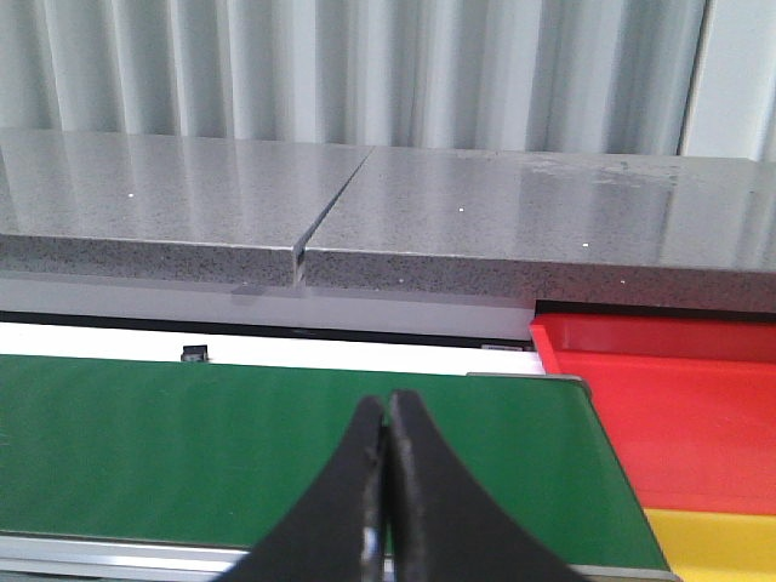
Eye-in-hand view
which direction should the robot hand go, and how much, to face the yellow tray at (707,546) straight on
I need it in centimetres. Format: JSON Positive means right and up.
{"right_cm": 17.4, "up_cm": -18.4}
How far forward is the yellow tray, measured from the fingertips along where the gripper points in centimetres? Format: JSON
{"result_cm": 16.2}
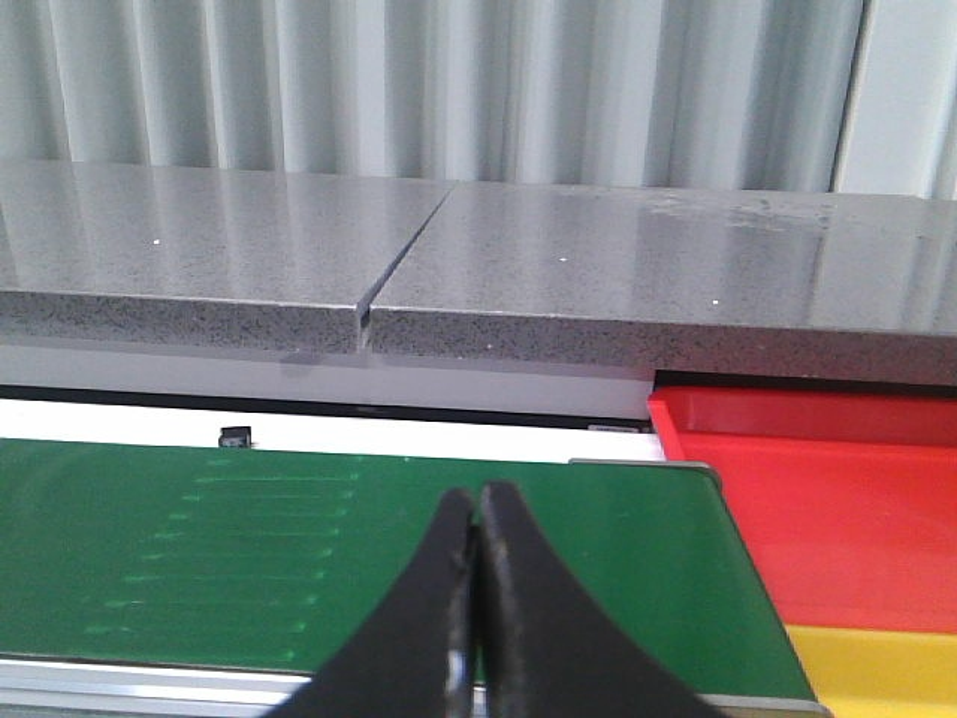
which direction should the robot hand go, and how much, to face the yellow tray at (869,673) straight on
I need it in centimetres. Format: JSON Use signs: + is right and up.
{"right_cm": 17.3, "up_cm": -18.6}
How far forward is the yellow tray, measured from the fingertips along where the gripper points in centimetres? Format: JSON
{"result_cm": 16.3}
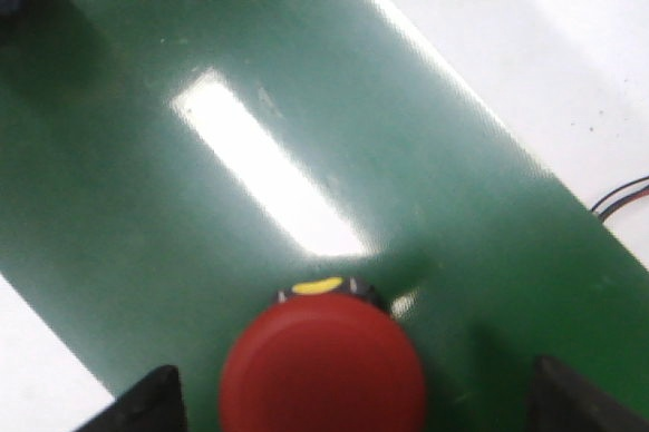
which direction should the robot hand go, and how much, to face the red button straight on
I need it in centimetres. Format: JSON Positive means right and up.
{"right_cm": -0.9, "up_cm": 0.2}
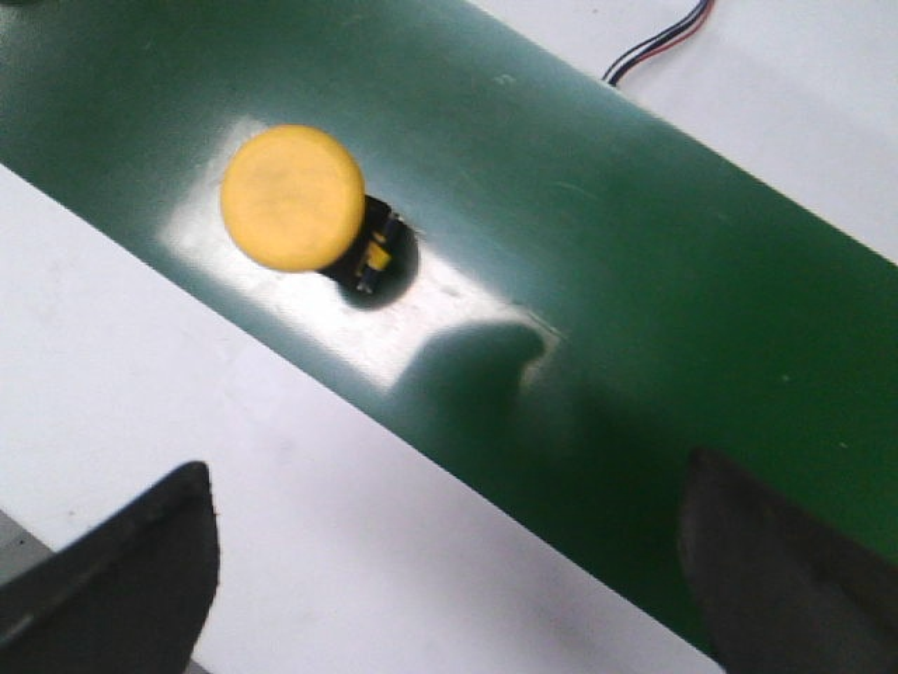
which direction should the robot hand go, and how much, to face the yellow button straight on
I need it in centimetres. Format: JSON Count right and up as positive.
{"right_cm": -3.7, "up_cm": 4.5}
